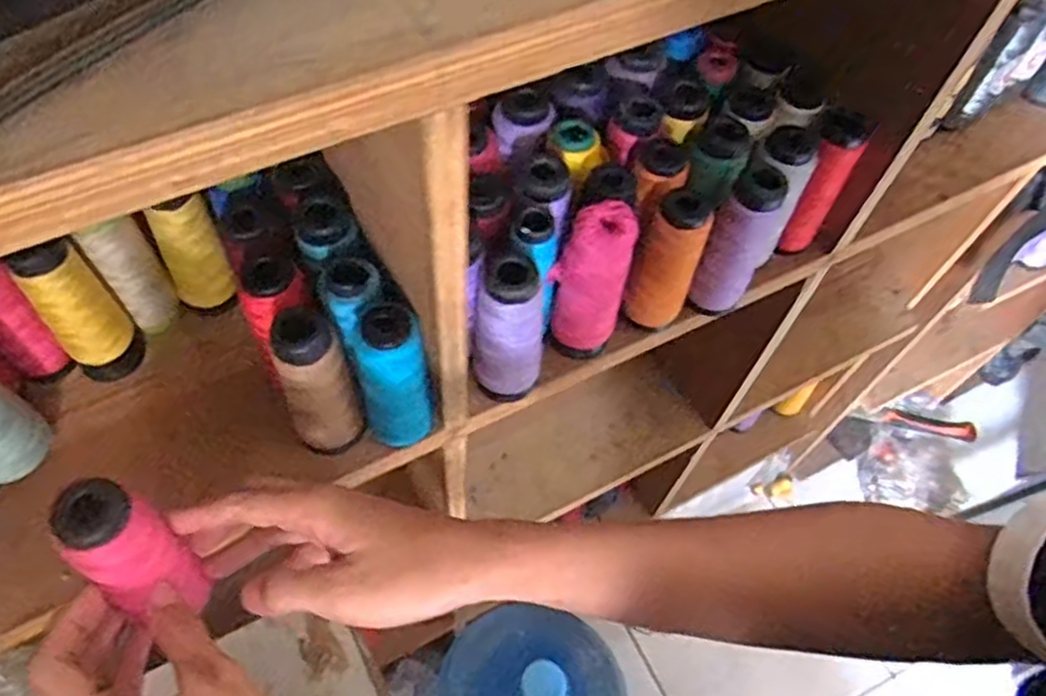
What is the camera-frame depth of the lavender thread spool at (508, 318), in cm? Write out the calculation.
Opposite edges: (508, 254), (508, 401)
Physical span across the view ≈ 9.2 cm
Apparent span = 401 − 254 = 147 px
Focal length ≈ 730 px
Depth = focal length × physical span / apparent span = 730 × 9.2 / 147 = 45.7 cm
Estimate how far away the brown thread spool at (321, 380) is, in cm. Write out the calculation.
Opposite edges: (287, 308), (342, 453)
Physical span across the view ≈ 9.3 cm
Apparent span = √((342 − 287)² + (453 − 308)²) = 155 px
Depth = focal length × physical span / apparent span = 730 × 9.3 / 155 = 43.8 cm
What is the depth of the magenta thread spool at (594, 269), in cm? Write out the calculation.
Opposite edges: (609, 199), (569, 355)
Physical span across the view ≈ 10.5 cm
Apparent span = √((609 − 569)² + (355 − 199)²) = 161 px
Depth = focal length × physical span / apparent span = 730 × 10.5 / 161 = 47.6 cm
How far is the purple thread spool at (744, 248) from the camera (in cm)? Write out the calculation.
Opposite edges: (769, 165), (714, 315)
Physical span across the view ≈ 11.1 cm
Apparent span = √((769 − 714)² + (315 − 165)²) = 160 px
Depth = focal length × physical span / apparent span = 730 × 11.1 / 160 = 50.6 cm
